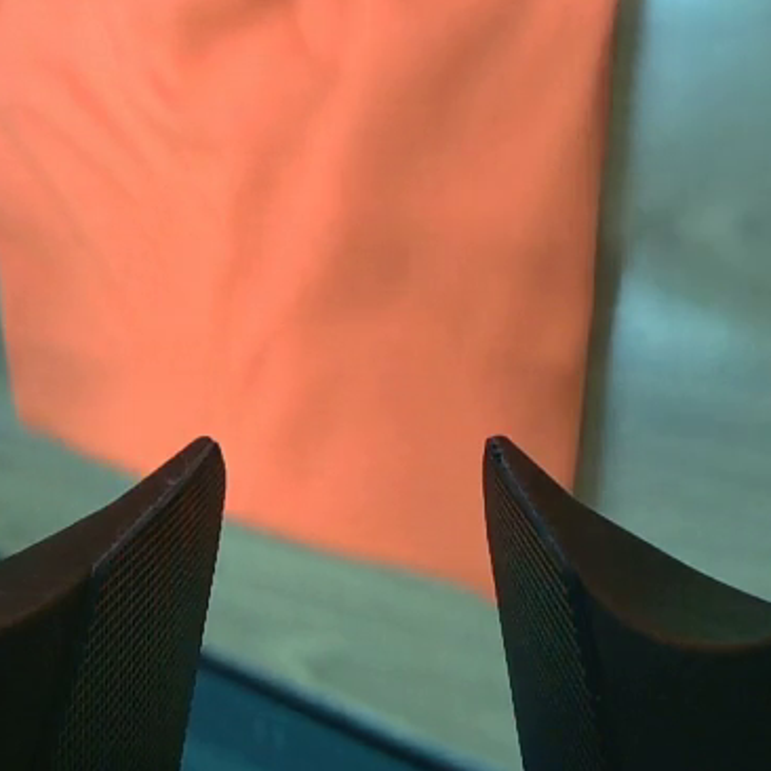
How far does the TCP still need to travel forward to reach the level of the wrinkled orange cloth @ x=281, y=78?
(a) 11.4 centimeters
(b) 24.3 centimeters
(a) 11.4 centimeters
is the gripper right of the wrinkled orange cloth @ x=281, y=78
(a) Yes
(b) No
(a) Yes
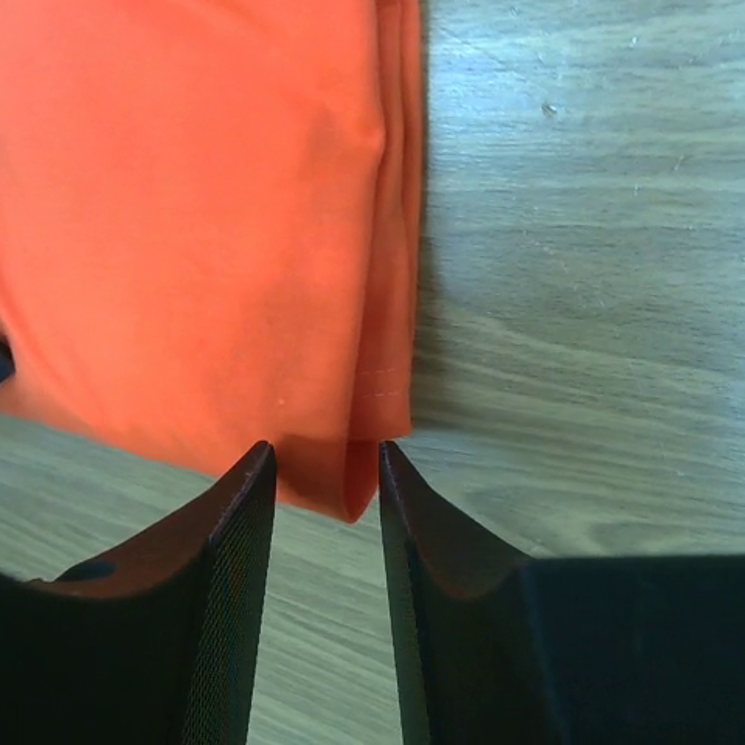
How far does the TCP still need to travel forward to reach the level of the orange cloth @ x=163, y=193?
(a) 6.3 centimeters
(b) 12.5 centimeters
(a) 6.3 centimeters
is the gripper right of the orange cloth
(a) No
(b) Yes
(b) Yes
